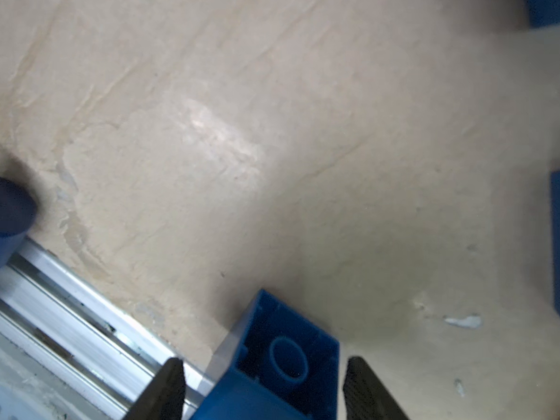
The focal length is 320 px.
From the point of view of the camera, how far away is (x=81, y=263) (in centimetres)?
12.0

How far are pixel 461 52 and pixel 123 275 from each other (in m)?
0.123

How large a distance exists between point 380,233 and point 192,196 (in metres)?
0.058

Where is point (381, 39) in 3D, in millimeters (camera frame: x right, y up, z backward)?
(24, 38, -75)

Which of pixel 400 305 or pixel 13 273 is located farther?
pixel 13 273

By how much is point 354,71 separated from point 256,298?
67mm

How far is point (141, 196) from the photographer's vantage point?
0.104 meters

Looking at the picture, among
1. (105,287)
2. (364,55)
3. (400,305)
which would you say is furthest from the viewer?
(105,287)

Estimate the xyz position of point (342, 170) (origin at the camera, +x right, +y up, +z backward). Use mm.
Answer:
(17, 10, -88)

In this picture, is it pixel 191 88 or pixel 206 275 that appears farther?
pixel 206 275

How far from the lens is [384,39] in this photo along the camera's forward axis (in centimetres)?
7.5

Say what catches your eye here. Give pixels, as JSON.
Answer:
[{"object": "blue brick", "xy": [274, 390]}]

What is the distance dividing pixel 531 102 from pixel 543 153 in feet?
0.039

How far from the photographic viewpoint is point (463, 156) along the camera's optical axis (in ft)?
0.267

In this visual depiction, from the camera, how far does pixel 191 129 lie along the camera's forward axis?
92mm

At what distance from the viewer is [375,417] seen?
0.243 feet

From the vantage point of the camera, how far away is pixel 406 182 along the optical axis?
0.086 metres

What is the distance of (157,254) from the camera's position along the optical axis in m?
0.111
